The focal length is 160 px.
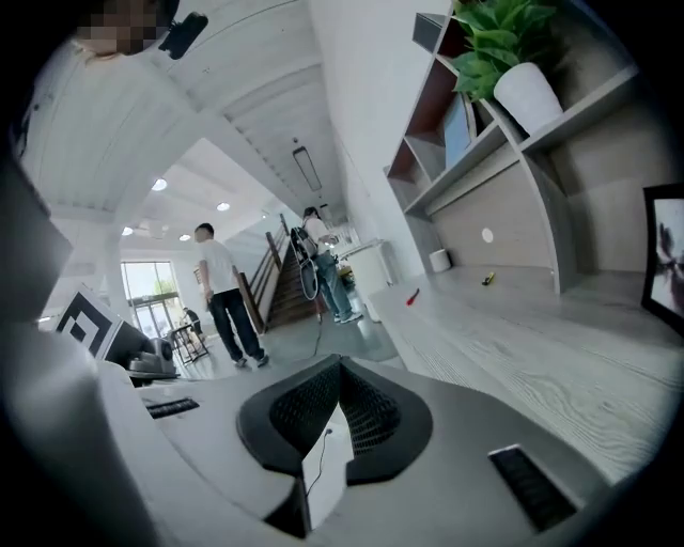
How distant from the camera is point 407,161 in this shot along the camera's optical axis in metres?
0.631

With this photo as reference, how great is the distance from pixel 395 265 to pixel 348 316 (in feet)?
2.761

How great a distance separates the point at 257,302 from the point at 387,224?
2976 millimetres

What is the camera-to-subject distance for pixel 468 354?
191 mm

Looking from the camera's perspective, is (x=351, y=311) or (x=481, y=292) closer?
(x=481, y=292)

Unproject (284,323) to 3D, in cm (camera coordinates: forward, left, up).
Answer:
(303.9, 112.4, -100.9)

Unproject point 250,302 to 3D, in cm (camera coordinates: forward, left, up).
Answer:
(292.2, 179.5, -59.9)

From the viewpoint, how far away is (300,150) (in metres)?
1.782

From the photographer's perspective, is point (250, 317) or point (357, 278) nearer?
point (357, 278)

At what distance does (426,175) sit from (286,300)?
3534mm

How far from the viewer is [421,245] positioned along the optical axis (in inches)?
29.64

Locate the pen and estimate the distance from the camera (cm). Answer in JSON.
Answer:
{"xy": [412, 298], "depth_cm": 51.8}

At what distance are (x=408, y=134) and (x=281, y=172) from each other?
2.802 m

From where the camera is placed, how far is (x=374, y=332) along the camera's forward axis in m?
1.340

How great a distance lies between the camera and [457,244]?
61.8 centimetres

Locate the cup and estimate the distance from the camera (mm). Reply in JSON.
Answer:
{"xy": [438, 260], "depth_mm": 683}

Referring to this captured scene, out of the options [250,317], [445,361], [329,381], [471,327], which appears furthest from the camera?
[250,317]

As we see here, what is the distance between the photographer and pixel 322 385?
3.30 inches

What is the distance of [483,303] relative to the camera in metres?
0.288
